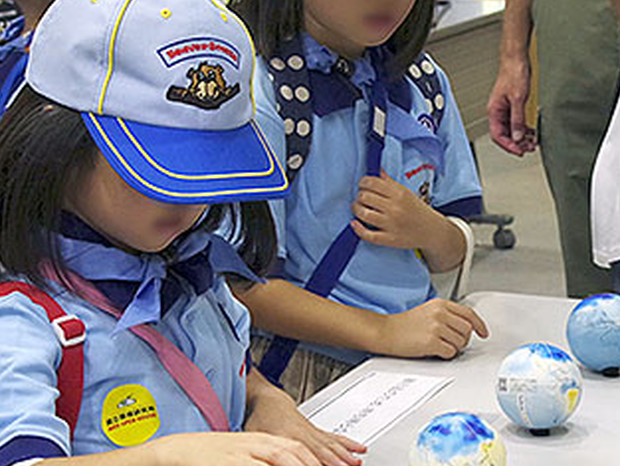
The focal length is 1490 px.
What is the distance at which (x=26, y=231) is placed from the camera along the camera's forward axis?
168 cm

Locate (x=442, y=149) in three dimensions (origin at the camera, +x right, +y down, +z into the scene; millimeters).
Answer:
(217, -136, 2426)

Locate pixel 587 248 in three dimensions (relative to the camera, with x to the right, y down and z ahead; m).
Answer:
(0.58, 0.03, 3.06)

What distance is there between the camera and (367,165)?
228cm

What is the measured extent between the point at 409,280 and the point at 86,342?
750mm

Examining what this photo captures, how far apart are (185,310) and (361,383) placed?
318 millimetres

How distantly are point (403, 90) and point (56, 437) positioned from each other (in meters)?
1.03

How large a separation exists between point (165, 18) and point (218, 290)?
1.33ft

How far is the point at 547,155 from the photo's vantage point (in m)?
3.20

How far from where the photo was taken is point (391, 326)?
6.94 feet

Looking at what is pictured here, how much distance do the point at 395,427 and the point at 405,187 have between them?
21.6 inches

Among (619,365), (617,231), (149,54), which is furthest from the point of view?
(617,231)

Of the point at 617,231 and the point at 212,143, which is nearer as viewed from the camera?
the point at 212,143

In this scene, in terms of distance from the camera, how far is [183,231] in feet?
5.73

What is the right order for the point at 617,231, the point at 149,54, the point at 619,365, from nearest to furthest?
the point at 149,54 < the point at 619,365 < the point at 617,231

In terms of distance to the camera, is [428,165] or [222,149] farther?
[428,165]

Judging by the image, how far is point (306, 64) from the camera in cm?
226

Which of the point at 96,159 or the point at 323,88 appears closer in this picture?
the point at 96,159

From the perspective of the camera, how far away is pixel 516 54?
9.93 feet

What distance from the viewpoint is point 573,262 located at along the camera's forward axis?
3.07 metres

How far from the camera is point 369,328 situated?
2.13 m

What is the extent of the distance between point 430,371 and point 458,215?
50 centimetres

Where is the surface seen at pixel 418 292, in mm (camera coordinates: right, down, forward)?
(171, 93, 2326)
